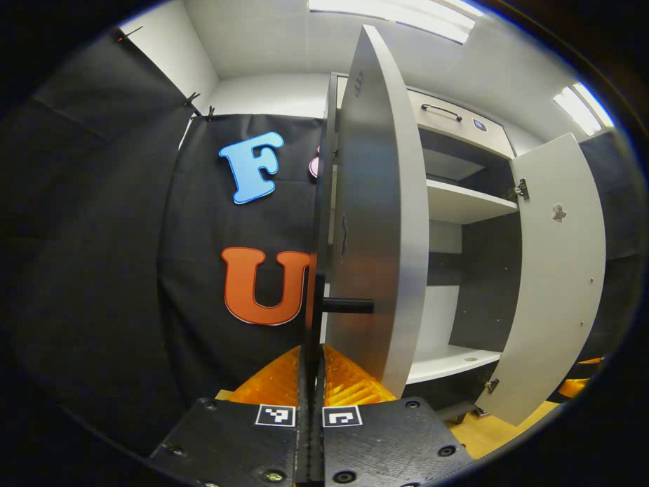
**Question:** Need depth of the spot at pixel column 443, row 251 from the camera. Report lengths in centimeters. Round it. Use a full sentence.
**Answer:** The distance from the camera to the spot at pixel column 443, row 251 is 62 cm.

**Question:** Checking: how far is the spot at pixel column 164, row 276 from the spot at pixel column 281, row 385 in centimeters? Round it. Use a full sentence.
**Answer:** The spot at pixel column 281, row 385 lies at a distance from the spot at pixel column 164, row 276 of about 75 cm.

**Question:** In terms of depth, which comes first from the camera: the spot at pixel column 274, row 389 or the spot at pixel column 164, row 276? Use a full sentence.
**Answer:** Of the two, the spot at pixel column 274, row 389 and the spot at pixel column 164, row 276, the one nearest the camera is the spot at pixel column 274, row 389.

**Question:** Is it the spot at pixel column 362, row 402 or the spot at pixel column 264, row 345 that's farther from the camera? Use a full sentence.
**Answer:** Of the spot at pixel column 362, row 402 and the spot at pixel column 264, row 345, the one farther from the camera is the spot at pixel column 264, row 345.

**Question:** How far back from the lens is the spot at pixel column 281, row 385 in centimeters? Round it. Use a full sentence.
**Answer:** The spot at pixel column 281, row 385 is at a depth of 9 cm.

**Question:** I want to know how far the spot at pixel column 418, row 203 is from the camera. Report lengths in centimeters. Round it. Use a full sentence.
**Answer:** The spot at pixel column 418, row 203 appears at a camera distance of 12 cm.

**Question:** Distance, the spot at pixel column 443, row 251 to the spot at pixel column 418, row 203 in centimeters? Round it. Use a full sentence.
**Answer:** A string stretched from the spot at pixel column 443, row 251 to the spot at pixel column 418, row 203 would measure 58 cm.

